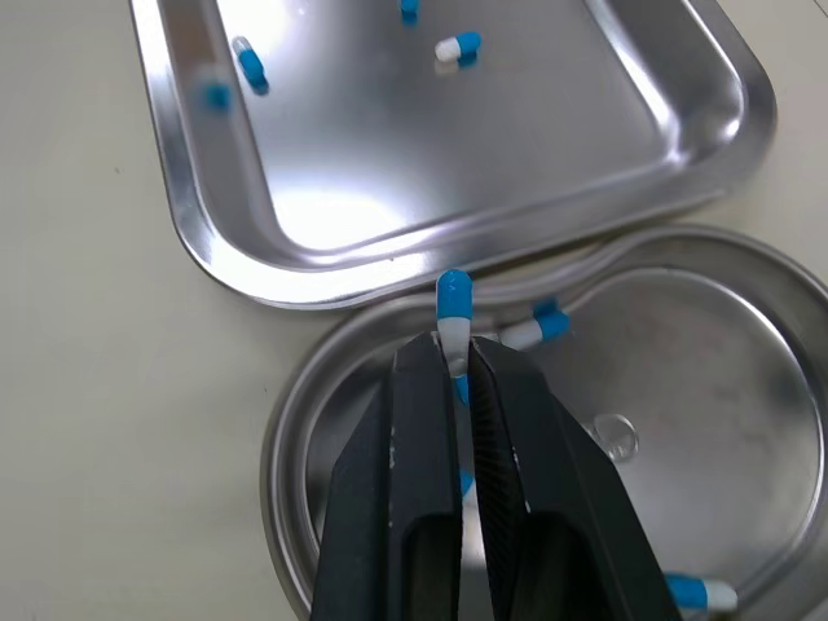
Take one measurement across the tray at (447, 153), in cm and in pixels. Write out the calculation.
True size: about 20.1 cm
Edges: (161, 153), (762, 153)
Size in the image = 762 - 161 = 601 px
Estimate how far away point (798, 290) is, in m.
0.158
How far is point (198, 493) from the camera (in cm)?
14.9
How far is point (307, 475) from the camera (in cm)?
14.2
